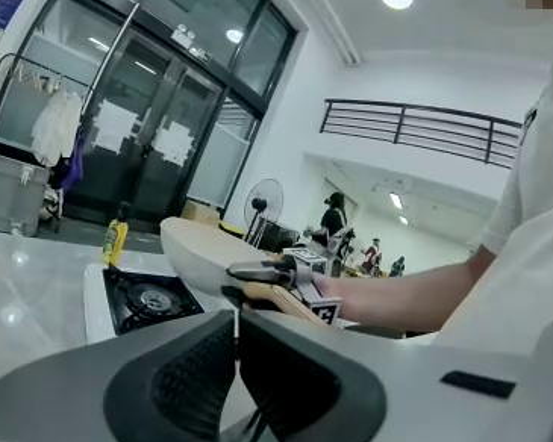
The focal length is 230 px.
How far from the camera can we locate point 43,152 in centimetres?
140.6

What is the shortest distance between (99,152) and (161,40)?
1569mm

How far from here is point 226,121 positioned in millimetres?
3331

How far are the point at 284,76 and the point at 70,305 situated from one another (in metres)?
4.34

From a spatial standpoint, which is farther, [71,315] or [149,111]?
[149,111]

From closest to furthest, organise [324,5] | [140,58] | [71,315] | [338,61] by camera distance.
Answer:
[71,315]
[140,58]
[324,5]
[338,61]

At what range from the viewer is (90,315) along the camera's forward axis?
29.2 centimetres

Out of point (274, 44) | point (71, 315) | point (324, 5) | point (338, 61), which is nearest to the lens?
point (71, 315)

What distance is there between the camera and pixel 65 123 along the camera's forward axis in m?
1.42

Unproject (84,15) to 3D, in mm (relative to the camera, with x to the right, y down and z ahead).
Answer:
(-1944, -2203, 1345)

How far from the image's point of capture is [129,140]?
225.9 cm

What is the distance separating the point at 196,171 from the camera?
10.346 feet

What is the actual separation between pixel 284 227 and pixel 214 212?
1.04 m

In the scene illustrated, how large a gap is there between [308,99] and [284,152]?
1.21 meters

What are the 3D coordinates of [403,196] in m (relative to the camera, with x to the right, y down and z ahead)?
(2.591, -0.476, 4.475)

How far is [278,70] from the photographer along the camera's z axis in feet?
12.19

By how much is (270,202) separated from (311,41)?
3282mm

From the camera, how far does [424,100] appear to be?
3452 mm

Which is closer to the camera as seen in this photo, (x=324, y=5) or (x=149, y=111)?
(x=149, y=111)

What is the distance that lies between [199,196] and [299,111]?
2416 mm

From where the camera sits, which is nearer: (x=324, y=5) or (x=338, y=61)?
(x=324, y=5)

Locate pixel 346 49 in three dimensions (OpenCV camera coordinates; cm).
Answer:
(153.4, -342.0, 394.5)

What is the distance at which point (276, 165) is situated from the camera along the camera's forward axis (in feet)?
13.05
